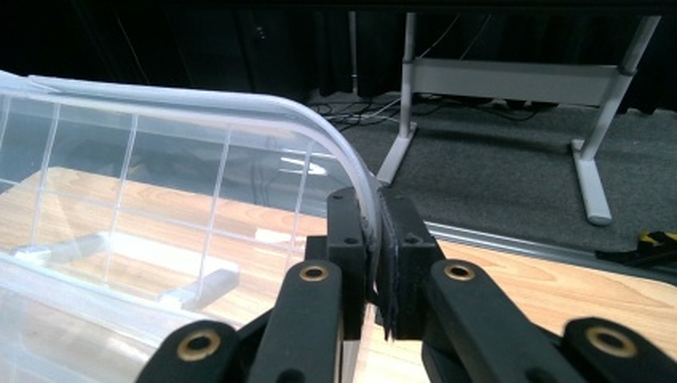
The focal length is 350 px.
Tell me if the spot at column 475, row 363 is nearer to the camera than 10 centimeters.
yep

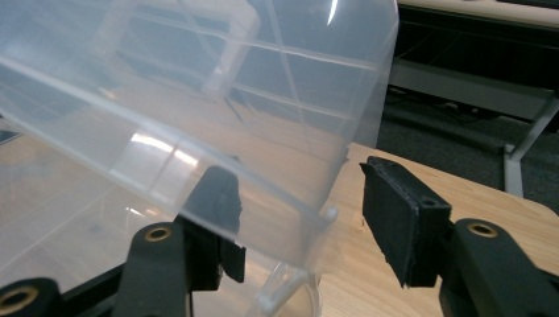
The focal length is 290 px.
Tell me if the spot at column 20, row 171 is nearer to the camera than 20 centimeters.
nope

